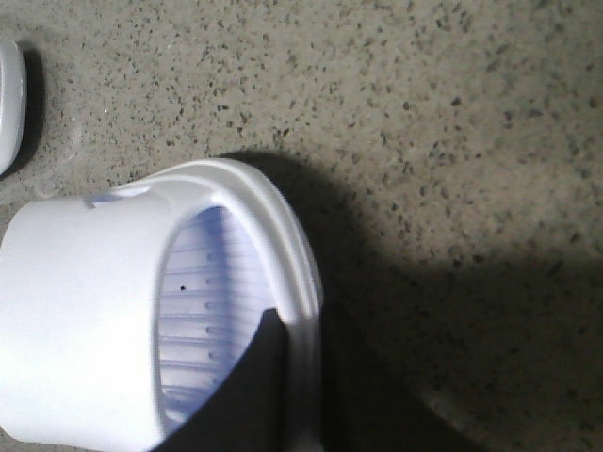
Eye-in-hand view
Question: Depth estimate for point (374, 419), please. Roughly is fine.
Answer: Its depth is about 68 mm.

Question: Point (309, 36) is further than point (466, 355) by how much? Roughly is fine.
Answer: Roughly 33 mm.

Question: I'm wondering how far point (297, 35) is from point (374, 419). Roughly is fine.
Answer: About 128 mm apart.

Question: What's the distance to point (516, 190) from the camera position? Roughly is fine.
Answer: Point (516, 190) sits about 113 mm away.

